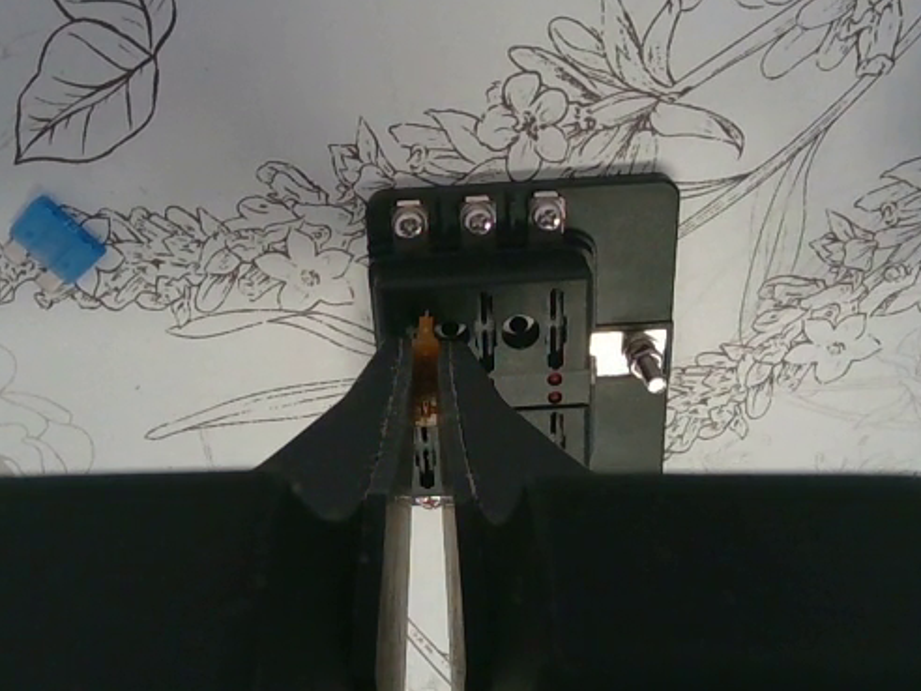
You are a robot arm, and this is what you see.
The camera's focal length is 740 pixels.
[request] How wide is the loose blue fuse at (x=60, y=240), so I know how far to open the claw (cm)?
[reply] Looks like 2.0cm.
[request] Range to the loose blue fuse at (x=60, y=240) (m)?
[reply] It's roughly 0.169m from the lens.
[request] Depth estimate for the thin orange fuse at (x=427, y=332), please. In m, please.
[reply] It's 0.153m away.
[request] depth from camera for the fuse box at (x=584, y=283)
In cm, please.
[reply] Estimated at 15.7cm.
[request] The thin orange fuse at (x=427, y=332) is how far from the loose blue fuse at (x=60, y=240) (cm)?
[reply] It comes to 8.9cm.
